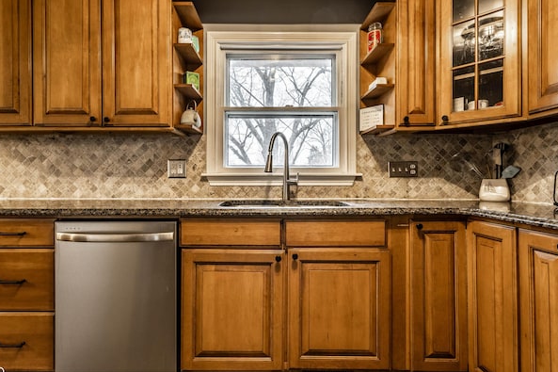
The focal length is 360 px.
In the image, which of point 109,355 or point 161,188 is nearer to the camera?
point 109,355

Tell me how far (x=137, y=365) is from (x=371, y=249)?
4.28ft

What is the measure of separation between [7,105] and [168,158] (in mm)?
946

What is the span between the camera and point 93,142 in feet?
8.08

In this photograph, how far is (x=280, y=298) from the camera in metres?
1.83

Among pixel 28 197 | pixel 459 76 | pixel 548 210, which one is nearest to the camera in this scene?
pixel 548 210

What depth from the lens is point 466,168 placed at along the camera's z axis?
2.49m

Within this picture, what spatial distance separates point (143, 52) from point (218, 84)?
560 millimetres

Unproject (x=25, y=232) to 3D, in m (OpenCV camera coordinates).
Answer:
(-1.27, 0.23, 1.83)

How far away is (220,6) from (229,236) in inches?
64.2

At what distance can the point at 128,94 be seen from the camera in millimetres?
2102

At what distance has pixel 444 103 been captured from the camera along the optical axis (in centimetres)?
206

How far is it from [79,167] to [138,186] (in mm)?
420

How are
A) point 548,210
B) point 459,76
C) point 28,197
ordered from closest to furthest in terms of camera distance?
point 548,210 < point 459,76 < point 28,197

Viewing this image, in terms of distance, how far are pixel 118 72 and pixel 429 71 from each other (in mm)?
1800

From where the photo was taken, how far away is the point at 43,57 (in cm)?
210

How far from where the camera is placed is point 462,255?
1.83 m

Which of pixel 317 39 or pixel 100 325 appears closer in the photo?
pixel 100 325

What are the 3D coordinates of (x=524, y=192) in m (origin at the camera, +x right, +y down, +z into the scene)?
(1.47, 0.04, 2.19)

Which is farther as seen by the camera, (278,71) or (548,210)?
(278,71)

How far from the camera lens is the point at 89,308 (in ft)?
5.93

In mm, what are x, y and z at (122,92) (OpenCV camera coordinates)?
(-902, -538, 2101)

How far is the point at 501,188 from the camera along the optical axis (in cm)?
221
